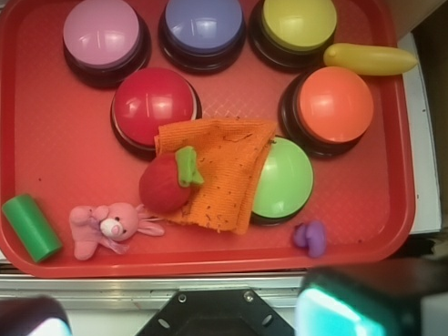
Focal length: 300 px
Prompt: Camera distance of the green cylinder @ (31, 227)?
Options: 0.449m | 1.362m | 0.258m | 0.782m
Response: 0.258m

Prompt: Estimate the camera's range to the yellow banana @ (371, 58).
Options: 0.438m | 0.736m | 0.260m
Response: 0.260m

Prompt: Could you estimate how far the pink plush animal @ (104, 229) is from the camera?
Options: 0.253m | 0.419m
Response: 0.253m

